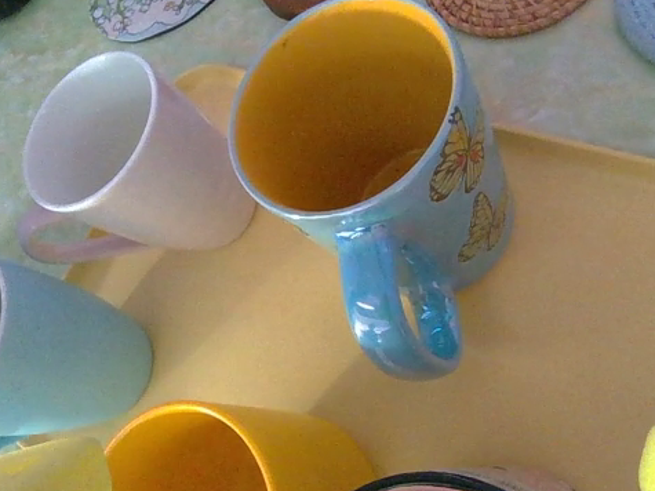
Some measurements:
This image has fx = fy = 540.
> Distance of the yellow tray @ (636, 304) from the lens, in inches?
8.5 in.
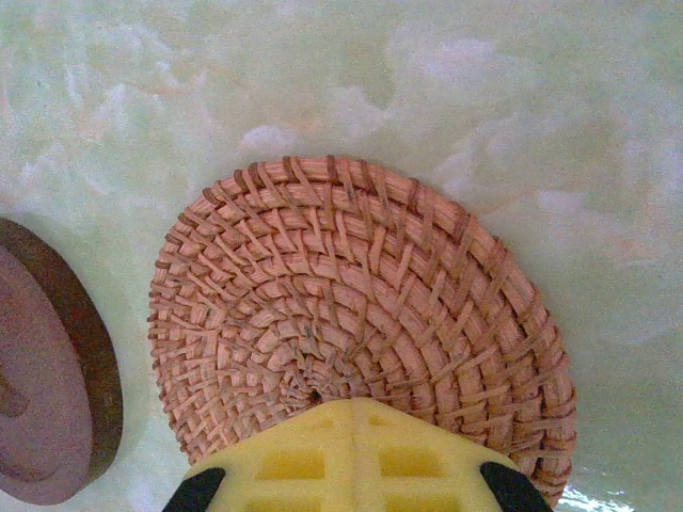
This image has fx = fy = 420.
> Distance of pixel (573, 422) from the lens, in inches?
3.0 in.
